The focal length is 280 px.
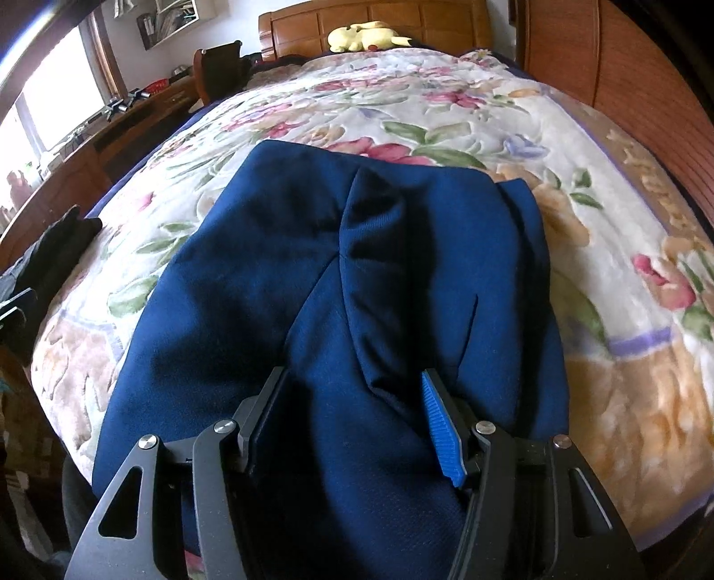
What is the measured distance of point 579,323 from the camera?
0.524 ft

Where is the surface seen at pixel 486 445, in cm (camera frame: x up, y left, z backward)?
(-4.1, -3.7, -6.5)

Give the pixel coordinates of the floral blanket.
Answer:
(625, 338)

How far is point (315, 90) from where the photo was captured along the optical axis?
27.70 inches

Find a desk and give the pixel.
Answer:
(125,116)

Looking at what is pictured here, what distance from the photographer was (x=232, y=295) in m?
0.139

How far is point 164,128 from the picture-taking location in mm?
1141

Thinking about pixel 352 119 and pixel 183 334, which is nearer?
pixel 183 334

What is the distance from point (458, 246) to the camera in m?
0.156

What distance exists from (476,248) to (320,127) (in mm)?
440

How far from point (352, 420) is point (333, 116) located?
1.883 feet

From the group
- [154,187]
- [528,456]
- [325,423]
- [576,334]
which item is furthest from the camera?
[154,187]

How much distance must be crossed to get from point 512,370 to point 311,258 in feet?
0.401

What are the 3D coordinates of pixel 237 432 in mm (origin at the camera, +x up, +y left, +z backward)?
(-39, 36, -71)

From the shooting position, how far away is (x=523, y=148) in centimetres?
32.7

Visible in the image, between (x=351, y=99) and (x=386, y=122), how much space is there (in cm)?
23.4

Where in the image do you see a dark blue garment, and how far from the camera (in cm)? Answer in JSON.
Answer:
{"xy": [312, 285], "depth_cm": 14.7}

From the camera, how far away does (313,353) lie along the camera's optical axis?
4.97 inches

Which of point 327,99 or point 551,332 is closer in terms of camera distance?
point 551,332

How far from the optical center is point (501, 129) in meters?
0.372
